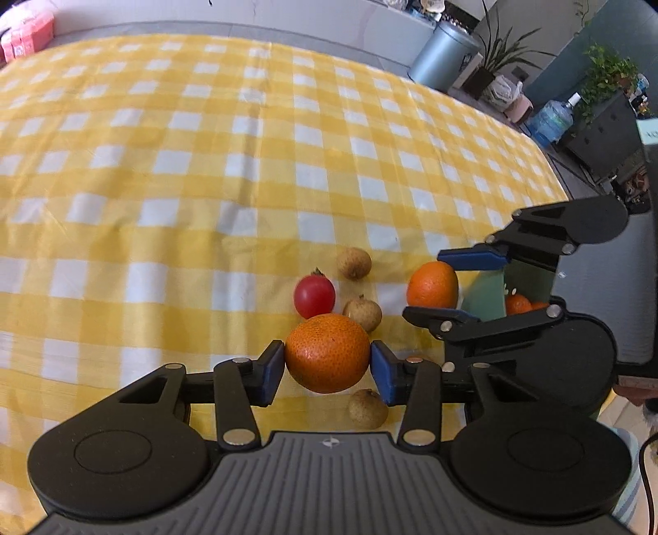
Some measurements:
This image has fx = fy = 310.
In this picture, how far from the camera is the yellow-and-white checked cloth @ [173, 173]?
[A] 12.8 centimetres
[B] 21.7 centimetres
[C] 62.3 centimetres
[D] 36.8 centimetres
B
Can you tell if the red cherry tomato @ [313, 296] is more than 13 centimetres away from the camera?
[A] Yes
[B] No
A
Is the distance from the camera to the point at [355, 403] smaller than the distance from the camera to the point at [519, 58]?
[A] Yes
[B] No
A
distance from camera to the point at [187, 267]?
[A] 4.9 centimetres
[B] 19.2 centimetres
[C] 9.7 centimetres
B
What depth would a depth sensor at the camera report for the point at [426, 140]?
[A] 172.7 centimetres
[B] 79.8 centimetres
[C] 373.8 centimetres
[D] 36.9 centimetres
D
